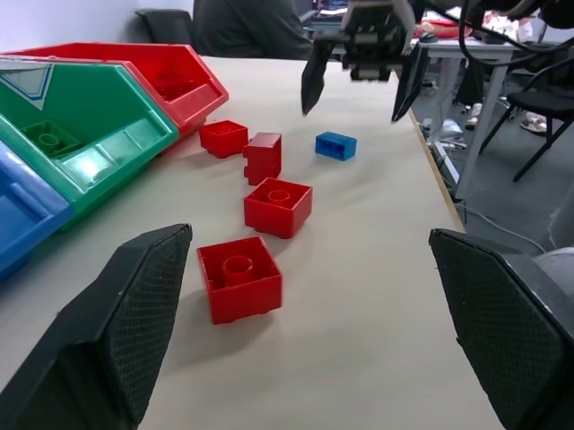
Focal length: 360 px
**Question:** Find any red blocks and give the pixel. Answer "N/A" if you can't see it.
**Answer:** (239, 279)

